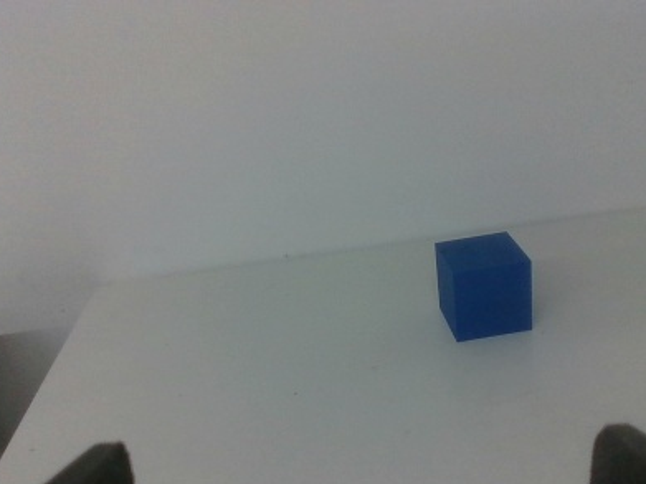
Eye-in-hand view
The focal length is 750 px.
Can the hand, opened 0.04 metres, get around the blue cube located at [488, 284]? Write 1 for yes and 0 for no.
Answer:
0
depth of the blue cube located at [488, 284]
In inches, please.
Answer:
About 18.6 inches from the camera.
